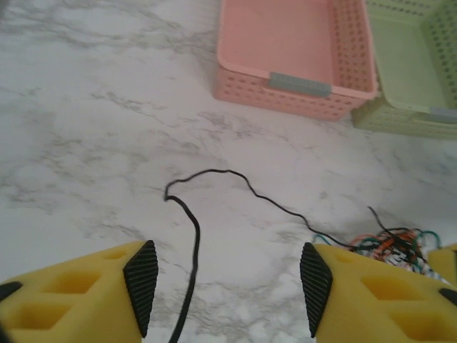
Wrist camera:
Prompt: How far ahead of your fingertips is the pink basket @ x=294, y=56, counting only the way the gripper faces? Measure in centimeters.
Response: 42.2

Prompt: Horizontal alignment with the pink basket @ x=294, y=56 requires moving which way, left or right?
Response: right

